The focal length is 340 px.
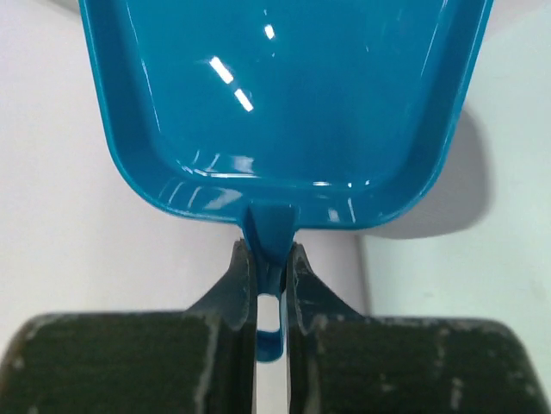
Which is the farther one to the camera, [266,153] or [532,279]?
[532,279]

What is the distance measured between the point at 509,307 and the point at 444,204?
0.547 feet

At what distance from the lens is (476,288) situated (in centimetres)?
46.4

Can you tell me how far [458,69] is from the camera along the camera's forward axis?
10.4 centimetres

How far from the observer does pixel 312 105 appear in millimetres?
124

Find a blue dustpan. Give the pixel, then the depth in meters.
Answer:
(284,103), 0.125 meters

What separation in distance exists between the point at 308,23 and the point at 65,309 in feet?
1.17

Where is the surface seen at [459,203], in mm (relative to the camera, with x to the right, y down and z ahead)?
(273, -10, 505)

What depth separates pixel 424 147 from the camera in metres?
0.12

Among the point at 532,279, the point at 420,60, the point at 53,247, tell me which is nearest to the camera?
the point at 420,60

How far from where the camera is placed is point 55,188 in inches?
14.11

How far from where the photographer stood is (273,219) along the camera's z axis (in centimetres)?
12.6

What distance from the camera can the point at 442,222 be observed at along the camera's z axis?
20.40 inches

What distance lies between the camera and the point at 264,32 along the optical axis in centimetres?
11.5

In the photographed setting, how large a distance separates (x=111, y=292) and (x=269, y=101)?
330 millimetres

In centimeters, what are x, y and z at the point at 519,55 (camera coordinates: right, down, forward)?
(35.1, -22.4, 48.5)

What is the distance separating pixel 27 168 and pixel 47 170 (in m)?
0.02

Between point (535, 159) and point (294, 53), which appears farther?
point (535, 159)
